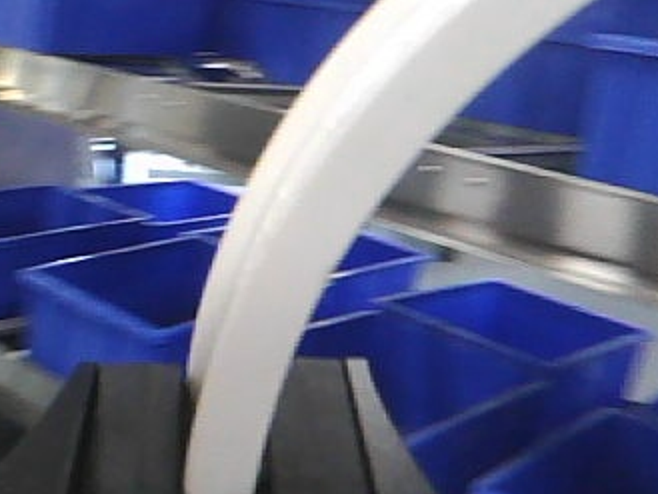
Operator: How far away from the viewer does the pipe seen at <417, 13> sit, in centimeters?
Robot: Somewhere near 8.7 cm.
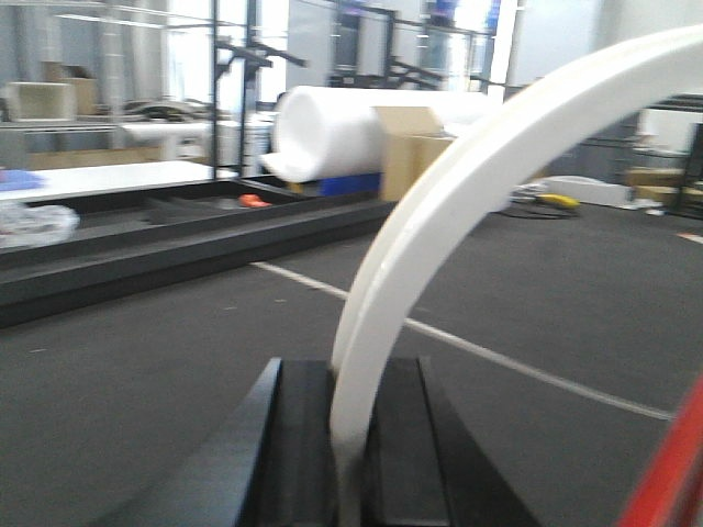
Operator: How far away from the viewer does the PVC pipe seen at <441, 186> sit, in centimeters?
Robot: Somewhere near 9.4 cm.
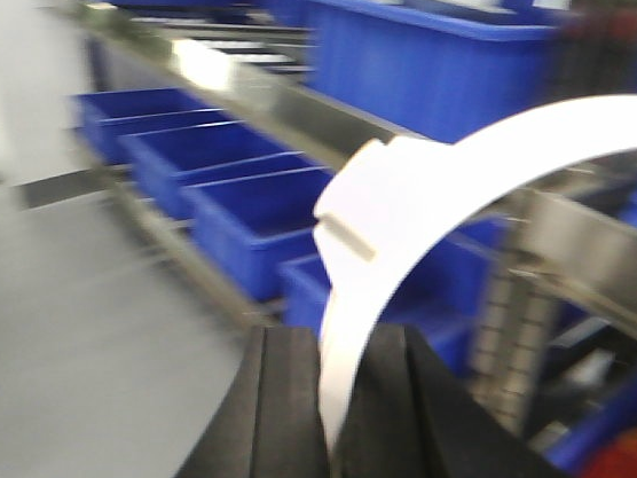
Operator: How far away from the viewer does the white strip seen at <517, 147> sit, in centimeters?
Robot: Somewhere near 10.4 cm.
